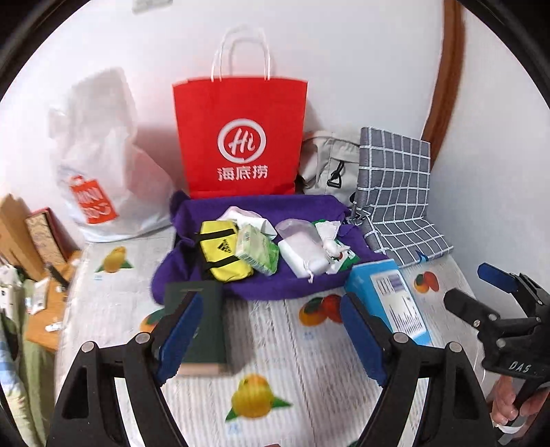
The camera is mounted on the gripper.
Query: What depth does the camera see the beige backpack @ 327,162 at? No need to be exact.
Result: 17 in
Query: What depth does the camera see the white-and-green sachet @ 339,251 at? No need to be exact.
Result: 14 in
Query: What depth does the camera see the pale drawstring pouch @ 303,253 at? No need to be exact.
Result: 13 in
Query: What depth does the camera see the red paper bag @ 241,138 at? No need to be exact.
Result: 13 in
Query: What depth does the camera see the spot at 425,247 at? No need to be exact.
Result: 15 in
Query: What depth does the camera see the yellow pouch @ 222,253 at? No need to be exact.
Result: 12 in
